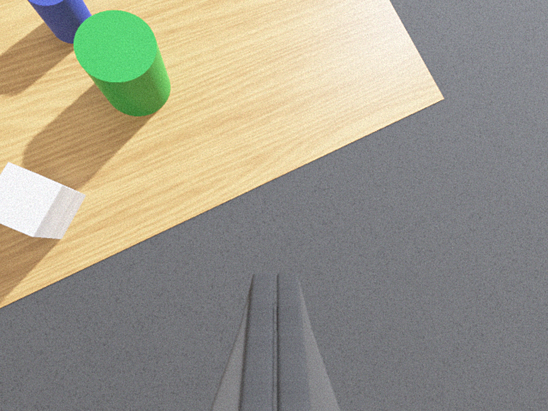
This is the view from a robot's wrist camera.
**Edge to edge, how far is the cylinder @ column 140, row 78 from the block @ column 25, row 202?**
7.1 cm

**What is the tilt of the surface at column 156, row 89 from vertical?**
0°

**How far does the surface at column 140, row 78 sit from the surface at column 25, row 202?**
10.8 cm

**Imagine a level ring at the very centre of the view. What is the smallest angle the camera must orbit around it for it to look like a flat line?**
78°

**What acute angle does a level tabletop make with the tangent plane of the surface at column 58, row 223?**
90°

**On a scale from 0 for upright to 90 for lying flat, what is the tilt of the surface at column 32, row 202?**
90°

